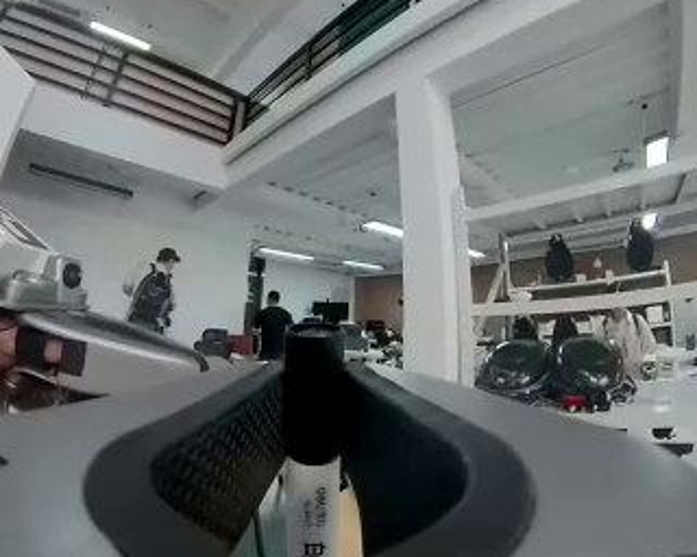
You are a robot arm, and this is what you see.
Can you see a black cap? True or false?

true

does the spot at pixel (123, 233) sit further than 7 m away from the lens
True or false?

false

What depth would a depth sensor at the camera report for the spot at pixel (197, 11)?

3.41 m

